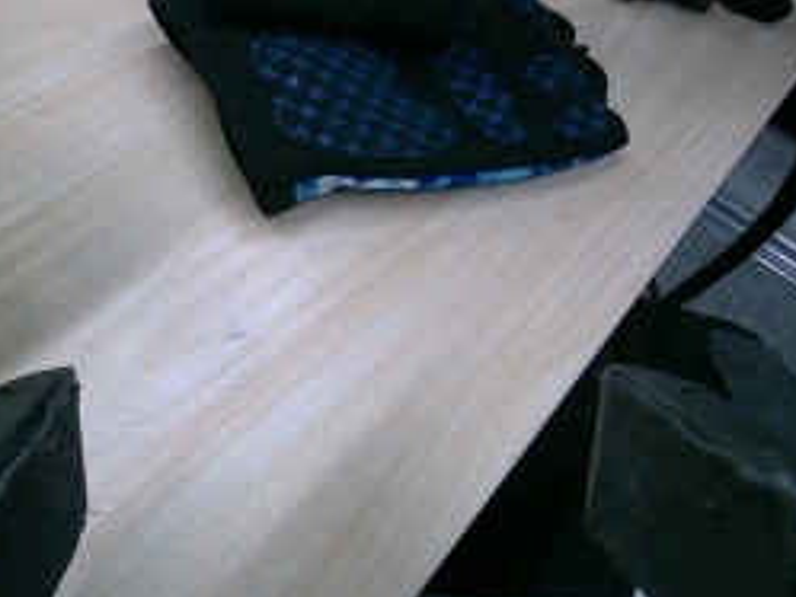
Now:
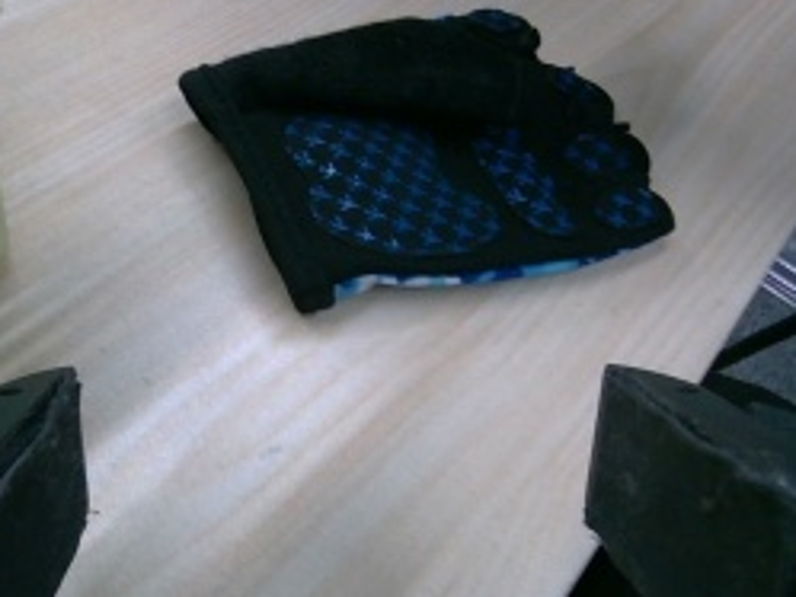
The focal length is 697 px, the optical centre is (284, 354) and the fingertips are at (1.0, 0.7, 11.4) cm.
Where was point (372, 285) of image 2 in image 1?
[332, 187]
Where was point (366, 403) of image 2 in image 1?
[326, 295]
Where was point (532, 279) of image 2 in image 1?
[488, 186]
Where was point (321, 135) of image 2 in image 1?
[285, 50]
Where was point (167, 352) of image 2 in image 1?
[136, 249]
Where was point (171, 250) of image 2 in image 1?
[141, 158]
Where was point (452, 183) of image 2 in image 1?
[411, 96]
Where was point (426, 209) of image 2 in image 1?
[384, 117]
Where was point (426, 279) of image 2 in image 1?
[384, 181]
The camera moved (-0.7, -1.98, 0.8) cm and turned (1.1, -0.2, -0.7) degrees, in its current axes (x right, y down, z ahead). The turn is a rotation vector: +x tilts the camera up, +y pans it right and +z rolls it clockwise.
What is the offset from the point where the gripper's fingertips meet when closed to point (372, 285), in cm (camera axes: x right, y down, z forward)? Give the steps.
Same point in image 1: (332, 187)
Lens distortion: small
Without the rotation = (332, 187) rotated by (-1.1, 0.2, 0.7) degrees = (336, 202)
Parallax in y = 202 − 285 = -83 px
Pixels from centre = 202 − 354 = -152 px
Depth = (focal length × move down − pixels from centre × move ahead) / parallax = (697 × (-1.98) − (-152) × 0.8) / (-83) = (-1380.06 − (-121.6)) / (-83) = -1258.46 / (-83) = 15.2 cm
Right of the camera = (x − centre x) × depth / focal length = (372 − 284) × 15.2 / 697 = 1.9 cm
Down from the camera = (y − centre y) × depth / focal length = (285 − 354) × 15.2 / 697 = -1.5 cm
From the fingertips = (right, down, depth) − fingertips = (1.9, -1.5, 15.2) − (1.0, 0.7, 11.4) = (0.9, -2.2, 3.8) cm
Between the fingers? no
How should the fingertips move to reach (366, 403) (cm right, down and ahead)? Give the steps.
Same point in image 1: (326, 295)
Lens distortion: small
Without the rotation = (326, 295) rotated by (-1.1, 0.2, 0.7) degrees = (329, 309)
Parallax in y = 309 − 403 = -94 px
Pixels from centre = 309 − 354 = -45 px
Depth = (focal length × move down − pixels from centre × move ahead) / parallax = (697 × (-1.98) − (-45) × 0.8) / (-94) = (-1380.06 − (-36)) / (-94) = -1344.06 / (-94) = 14.3 cm
Right of the camera = (x − centre x) × depth / focal length = (366 − 284) × 14.3 / 697 = 1.7 cm
Down from the camera = (y − centre y) × depth / focal length = (403 − 354) × 14.3 / 697 = 1.0 cm
From the fingertips = (right, down, depth) − fingertips = (1.7, 1.0, 14.3) − (1.0, 0.7, 11.4) = (0.7, 0.3, 2.9) cm
Between the fingers? no
